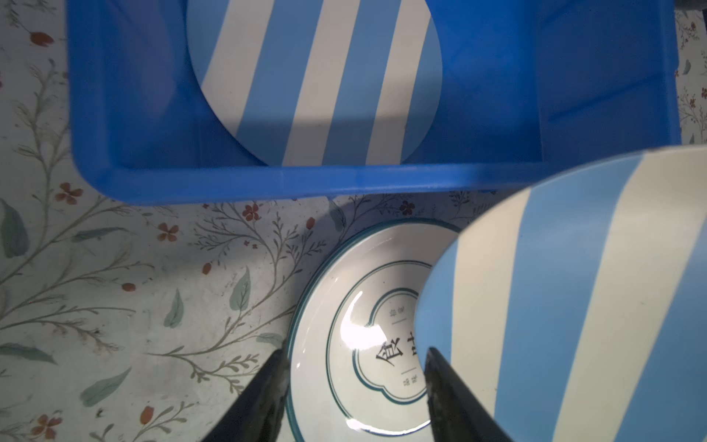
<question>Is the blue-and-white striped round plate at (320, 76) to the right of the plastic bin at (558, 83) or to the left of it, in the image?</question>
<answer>left</answer>
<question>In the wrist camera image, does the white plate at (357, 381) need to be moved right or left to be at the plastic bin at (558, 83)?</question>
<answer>right</answer>
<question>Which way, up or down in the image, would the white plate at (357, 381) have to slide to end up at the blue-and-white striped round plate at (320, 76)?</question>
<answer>up</answer>
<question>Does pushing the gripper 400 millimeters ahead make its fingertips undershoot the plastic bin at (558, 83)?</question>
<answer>Nope</answer>
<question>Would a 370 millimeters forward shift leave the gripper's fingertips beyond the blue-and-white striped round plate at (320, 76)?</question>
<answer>Yep</answer>
